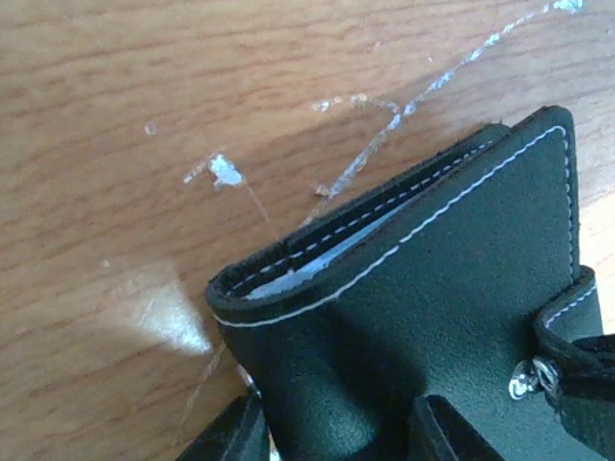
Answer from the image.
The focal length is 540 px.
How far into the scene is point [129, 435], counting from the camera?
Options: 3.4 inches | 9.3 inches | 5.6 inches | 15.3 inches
3.4 inches
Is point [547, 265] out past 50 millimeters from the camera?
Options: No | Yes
Yes
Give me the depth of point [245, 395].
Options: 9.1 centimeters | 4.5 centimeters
9.1 centimeters
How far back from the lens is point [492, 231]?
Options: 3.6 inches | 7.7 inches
3.6 inches
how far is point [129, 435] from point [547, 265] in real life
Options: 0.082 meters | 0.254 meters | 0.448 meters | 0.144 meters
0.082 meters
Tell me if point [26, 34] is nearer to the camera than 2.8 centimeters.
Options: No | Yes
No
